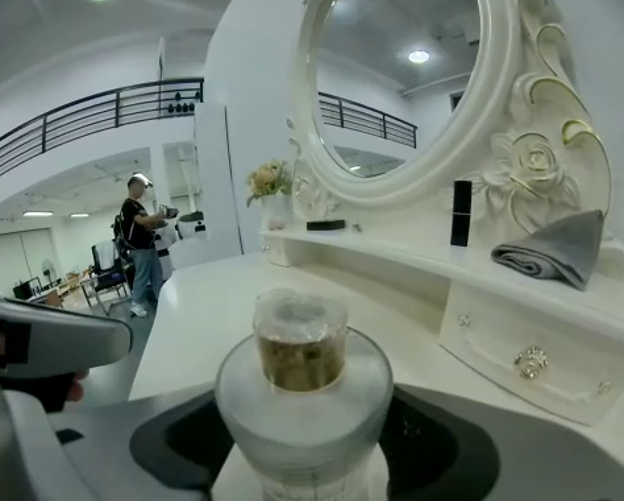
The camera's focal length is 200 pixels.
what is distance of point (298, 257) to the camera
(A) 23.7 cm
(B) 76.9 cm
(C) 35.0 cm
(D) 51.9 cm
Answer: D
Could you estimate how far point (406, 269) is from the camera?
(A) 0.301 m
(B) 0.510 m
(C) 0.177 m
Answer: A
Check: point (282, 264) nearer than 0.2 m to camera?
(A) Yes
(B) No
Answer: B
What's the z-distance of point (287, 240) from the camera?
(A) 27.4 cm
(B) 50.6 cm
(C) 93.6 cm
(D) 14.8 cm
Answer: B
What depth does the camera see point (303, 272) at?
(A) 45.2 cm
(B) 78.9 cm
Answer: A
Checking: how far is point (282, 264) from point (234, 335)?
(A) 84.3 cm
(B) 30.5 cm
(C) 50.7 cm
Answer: B
